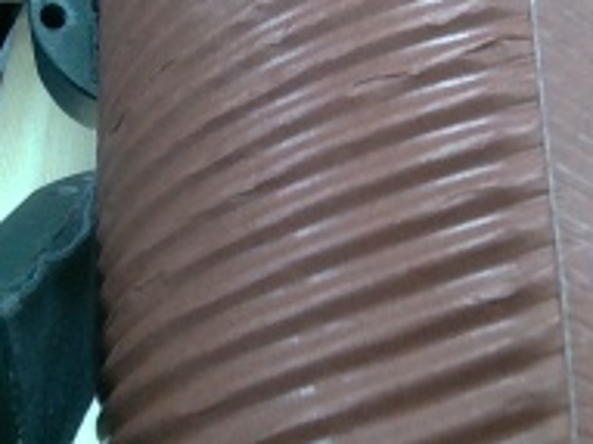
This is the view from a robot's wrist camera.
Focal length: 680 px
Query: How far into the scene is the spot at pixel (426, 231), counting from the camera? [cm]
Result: approx. 5.7 centimetres
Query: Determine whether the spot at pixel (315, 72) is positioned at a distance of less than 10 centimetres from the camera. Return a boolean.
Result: true
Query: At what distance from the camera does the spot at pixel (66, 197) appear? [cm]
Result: approx. 8.7 centimetres
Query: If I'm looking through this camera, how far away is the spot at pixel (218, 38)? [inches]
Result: approx. 2.6 inches
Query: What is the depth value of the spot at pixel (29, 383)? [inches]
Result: approx. 2.8 inches
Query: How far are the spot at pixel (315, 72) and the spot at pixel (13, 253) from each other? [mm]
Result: approx. 39 millimetres
